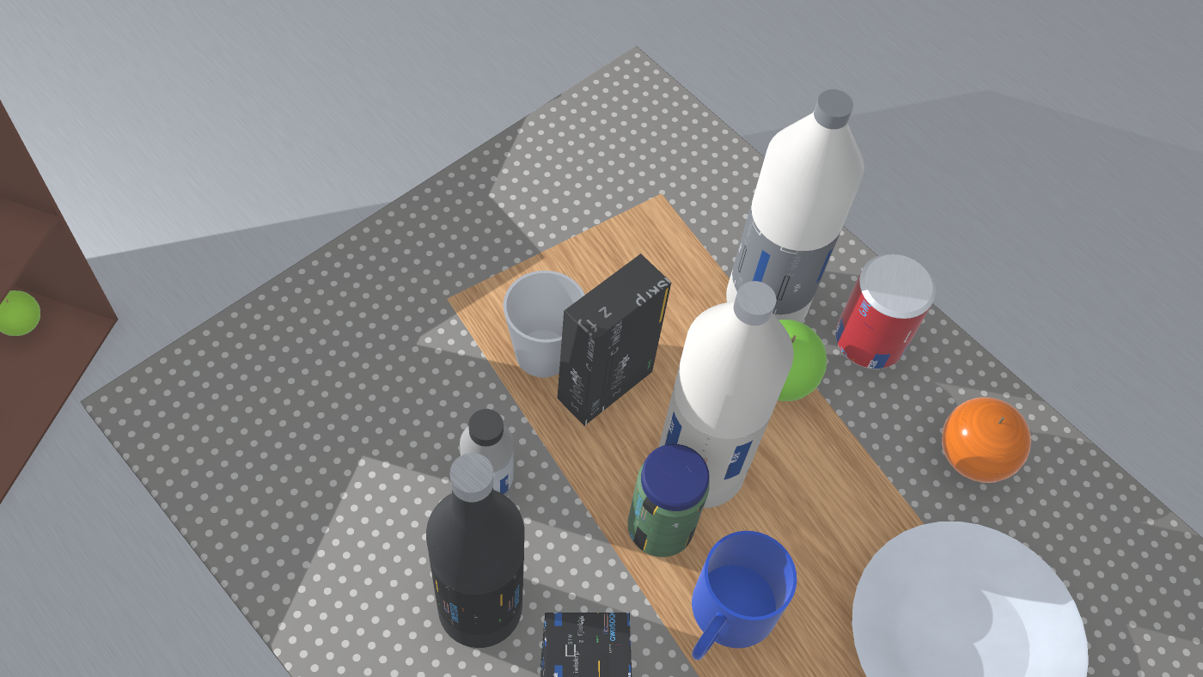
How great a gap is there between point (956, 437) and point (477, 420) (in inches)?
17.94

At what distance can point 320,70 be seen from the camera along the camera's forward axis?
98.28 inches

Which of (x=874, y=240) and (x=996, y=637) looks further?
(x=874, y=240)

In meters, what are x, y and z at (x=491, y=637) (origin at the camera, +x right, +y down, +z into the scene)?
(-0.096, 0.261, 1.076)

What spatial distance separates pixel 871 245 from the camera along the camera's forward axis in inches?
93.35

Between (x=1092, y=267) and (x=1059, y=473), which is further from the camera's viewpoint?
(x=1092, y=267)

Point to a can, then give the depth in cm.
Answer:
[884, 310], 117.3 cm

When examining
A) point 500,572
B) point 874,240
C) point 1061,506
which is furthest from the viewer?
point 874,240

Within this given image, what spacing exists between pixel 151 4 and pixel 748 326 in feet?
6.698

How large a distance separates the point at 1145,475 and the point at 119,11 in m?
2.182

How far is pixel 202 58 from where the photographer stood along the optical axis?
2492mm

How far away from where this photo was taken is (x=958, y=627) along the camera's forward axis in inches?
44.51

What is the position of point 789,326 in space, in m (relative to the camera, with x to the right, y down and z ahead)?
(0.183, -0.012, 1.200)

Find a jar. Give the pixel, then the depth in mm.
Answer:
(668, 500), 1042 mm

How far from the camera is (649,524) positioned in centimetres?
108.8

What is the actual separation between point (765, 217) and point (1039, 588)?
0.427 m

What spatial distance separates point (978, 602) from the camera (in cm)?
114.4

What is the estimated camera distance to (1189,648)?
1.140 meters

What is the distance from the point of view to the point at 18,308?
2.096 metres
